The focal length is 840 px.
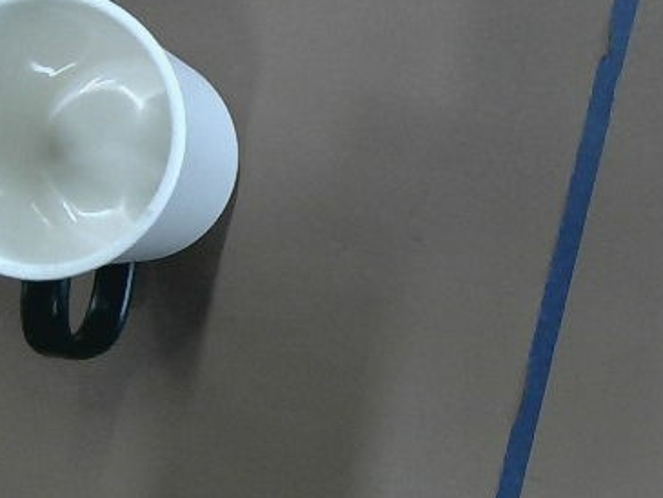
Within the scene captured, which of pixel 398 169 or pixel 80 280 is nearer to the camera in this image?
pixel 398 169

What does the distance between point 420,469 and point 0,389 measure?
0.19m

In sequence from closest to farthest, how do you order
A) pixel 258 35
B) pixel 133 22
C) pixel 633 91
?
pixel 133 22
pixel 633 91
pixel 258 35

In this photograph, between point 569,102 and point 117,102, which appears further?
point 117,102

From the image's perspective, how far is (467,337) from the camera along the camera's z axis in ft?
1.16

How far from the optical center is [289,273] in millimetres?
366

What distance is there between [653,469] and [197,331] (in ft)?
0.67

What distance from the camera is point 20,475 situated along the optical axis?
385mm

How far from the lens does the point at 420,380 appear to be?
0.36m

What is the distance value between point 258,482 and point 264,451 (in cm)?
1.3

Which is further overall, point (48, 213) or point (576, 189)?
point (48, 213)

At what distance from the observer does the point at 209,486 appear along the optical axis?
37.2 cm

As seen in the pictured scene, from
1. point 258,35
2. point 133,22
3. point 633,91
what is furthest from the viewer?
point 258,35

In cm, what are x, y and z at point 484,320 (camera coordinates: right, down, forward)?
(6.5, 3.1, 35.3)

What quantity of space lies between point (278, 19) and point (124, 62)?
6.7 cm

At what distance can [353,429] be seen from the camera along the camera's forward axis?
36.2 cm

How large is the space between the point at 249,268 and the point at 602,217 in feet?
0.50

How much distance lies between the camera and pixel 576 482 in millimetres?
347

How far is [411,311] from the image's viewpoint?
0.36 m

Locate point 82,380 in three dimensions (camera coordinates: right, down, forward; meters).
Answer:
(-0.107, 0.057, 0.381)

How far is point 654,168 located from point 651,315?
6.2 cm

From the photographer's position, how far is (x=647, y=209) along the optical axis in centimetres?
34.1

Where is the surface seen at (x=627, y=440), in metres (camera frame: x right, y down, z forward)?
(0.125, 0.081, 0.344)
